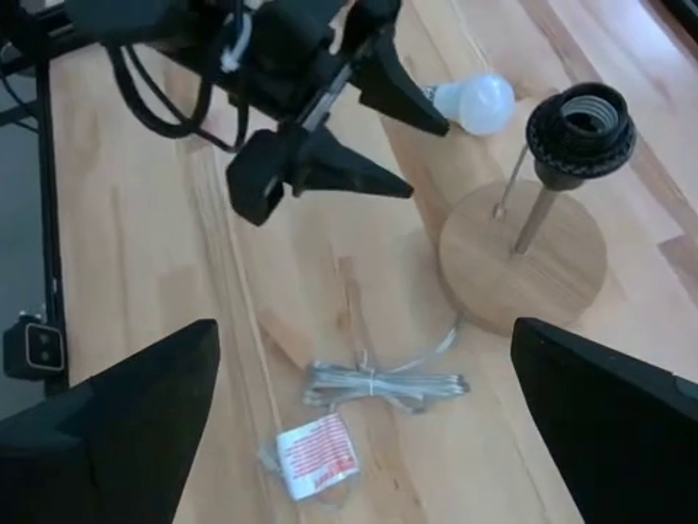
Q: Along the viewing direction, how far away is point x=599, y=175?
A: 24.4 centimeters or so.
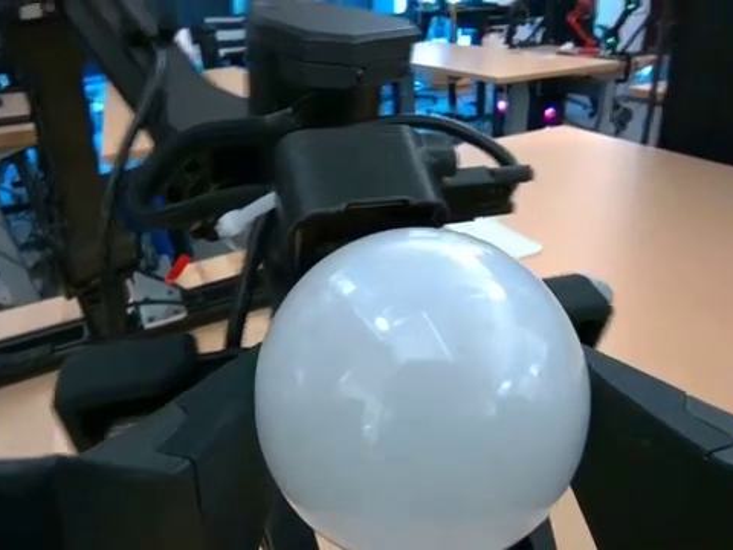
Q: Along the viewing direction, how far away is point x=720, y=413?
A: 6.9 centimeters or so.
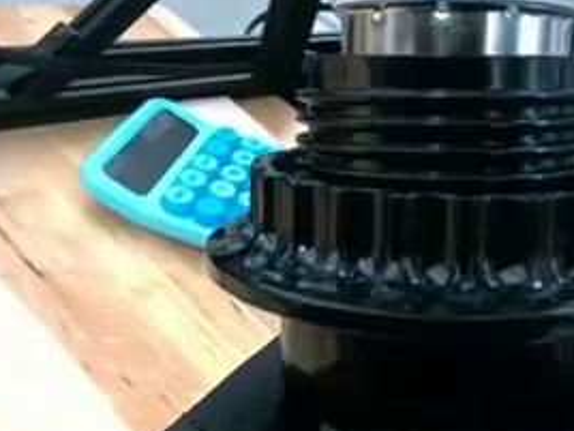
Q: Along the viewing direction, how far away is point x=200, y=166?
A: 45.0 centimeters or so.
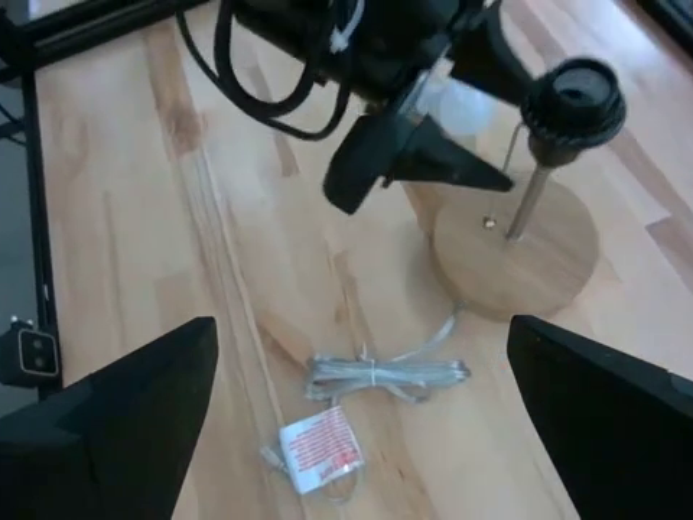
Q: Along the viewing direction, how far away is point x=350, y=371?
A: 40.9 centimeters or so.
